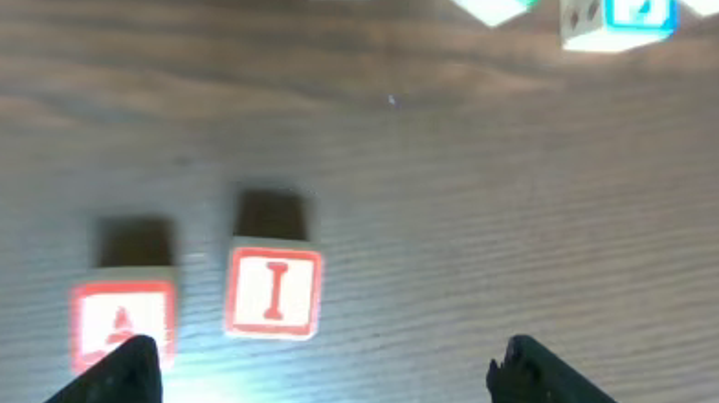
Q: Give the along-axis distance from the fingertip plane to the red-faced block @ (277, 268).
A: Still 94 millimetres.
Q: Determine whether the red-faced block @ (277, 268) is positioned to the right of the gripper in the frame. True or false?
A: false
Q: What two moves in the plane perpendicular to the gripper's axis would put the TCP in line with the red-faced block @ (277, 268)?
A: It's 15 millimetres to the left and 49 millimetres down.
